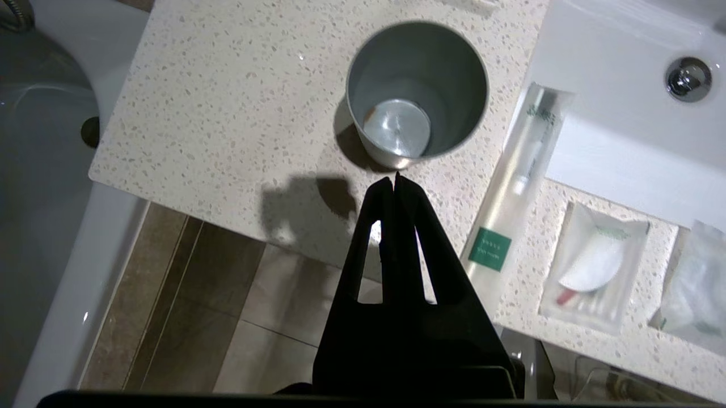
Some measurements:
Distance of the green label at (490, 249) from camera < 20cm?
Nope.
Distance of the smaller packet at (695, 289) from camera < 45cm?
Yep.
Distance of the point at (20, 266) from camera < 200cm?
Yep.
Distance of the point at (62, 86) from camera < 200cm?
Yep.
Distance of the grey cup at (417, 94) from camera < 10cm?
Nope.
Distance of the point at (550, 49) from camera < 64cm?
Yep.
